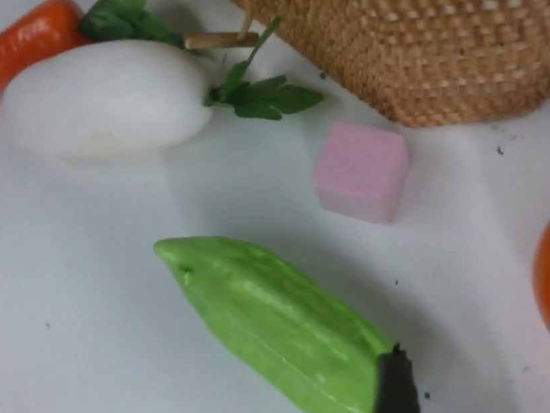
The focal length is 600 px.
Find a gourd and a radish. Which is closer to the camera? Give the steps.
Gourd: at (299, 336), depth ≈ 23.9 cm
Radish: at (107, 101), depth ≈ 29.7 cm
Comparison: 23.9 < 29.7
Closer: gourd
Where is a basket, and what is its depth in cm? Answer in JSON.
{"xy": [448, 62], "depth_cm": 24.9}
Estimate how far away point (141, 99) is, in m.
0.292
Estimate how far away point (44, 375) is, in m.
0.314
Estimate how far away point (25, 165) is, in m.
0.361
